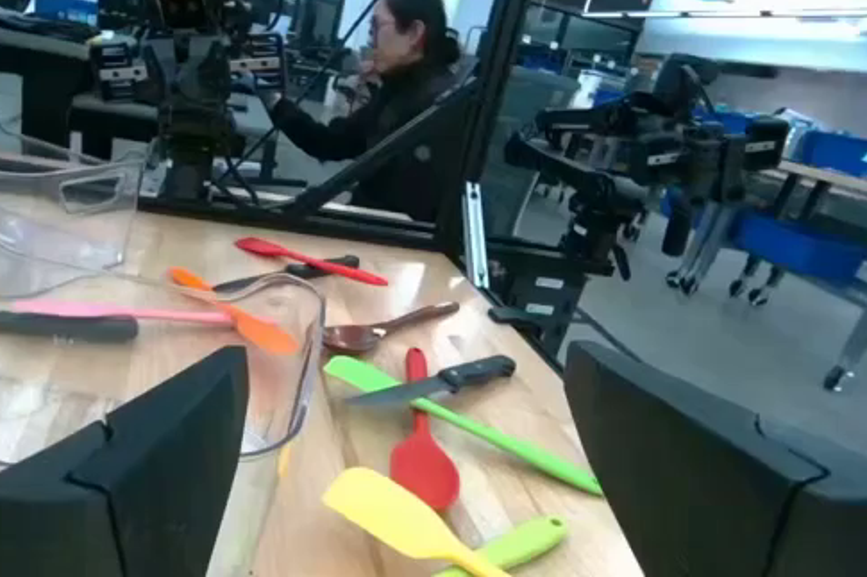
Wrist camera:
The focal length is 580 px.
### Sweeping upward from the bottom border of the picture, would the brown spoon at column 351, row 338 be reached after the red utensil at column 422, row 468?
yes

### If a gradient fades the image to black at its bottom edge, which of the yellow spatula at column 363, row 495 or the brown spoon at column 351, row 338 would be dimmed more?
the yellow spatula

### First claim: the brown spoon at column 351, row 338 is not nearer the camera than the yellow spatula at column 363, row 495. Second claim: the yellow spatula at column 363, row 495 is not nearer the camera than the brown spoon at column 351, row 338. Which is accurate, the first claim or the second claim?
the first claim

### Rotating the picture 90 degrees counterclockwise, which would sit farther left, the yellow spatula at column 363, row 495 or the knife at column 471, row 374?
the knife

